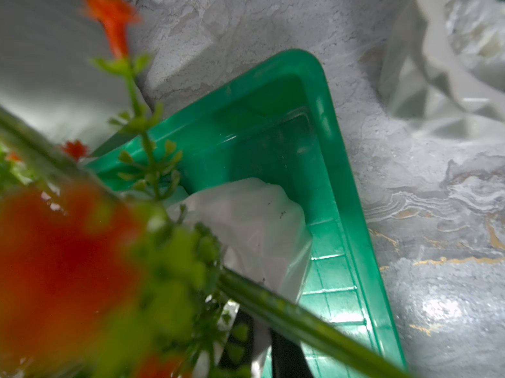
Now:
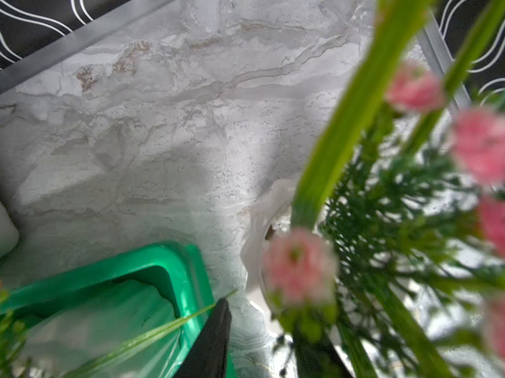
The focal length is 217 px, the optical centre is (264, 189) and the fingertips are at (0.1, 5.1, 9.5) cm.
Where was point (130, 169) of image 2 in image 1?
[238, 34]
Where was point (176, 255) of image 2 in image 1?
[310, 56]
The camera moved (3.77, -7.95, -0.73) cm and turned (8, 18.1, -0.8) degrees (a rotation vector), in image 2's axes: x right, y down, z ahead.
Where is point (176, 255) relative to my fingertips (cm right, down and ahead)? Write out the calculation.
Match in image 1: (310, 56)
Lens distortion: small
Without the rotation = (310, 56) rotated by (-8, -18.1, 0.8) degrees = (241, 97)
Disparity in y = 97 - 255 = -158 px
Pixels from centre = 97 - 189 = -92 px
Depth = (focal length * move down - pixels from centre * move ahead) / disparity = (217 * (-7.95) - (-92) * (-0.73)) / (-158) = (-1725.15 - 67.16) / (-158) = -1792.31 / (-158) = 11.3 cm
Right of the camera: about -4.6 cm
Down from the camera: about 3.3 cm
From the fingertips = (right, down, depth) - fingertips = (-4.6, 3.3, 11.3) - (0.1, 5.1, 9.5) = (-4.7, -1.8, 1.8) cm
Between the fingers? no
